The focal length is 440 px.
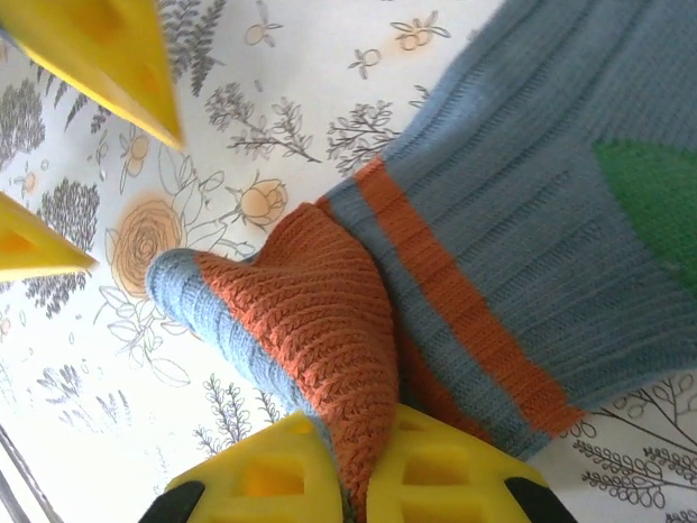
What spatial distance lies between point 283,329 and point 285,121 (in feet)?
0.301

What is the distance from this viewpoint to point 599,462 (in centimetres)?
9.6

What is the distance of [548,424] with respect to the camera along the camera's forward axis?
0.093 meters

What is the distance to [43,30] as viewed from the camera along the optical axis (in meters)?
0.097

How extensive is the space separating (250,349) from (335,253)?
0.106 ft

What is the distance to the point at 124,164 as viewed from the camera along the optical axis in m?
0.185

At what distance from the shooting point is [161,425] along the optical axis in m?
0.155

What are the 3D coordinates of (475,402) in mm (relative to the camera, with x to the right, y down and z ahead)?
(28, 31, 98)

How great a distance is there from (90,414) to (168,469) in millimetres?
48

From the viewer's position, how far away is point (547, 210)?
0.098m

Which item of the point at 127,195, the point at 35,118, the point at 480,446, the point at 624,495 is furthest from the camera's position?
the point at 35,118

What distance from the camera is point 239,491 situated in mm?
62

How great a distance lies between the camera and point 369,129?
13.4 cm

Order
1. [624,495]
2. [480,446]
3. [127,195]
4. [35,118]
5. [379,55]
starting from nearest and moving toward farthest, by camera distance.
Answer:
1. [480,446]
2. [624,495]
3. [379,55]
4. [127,195]
5. [35,118]

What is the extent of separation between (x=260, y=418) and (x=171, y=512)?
8.3 cm

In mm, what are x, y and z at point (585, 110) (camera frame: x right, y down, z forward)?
(53, -34, 98)

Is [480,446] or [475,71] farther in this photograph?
[475,71]

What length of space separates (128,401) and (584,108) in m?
0.175

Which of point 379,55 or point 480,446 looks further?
point 379,55

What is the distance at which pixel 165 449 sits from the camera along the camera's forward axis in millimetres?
153

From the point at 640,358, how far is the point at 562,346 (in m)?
0.015

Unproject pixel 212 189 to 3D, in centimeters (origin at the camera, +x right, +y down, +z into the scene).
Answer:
(-5.0, -2.6, 16.0)

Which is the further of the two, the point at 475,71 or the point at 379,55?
the point at 379,55
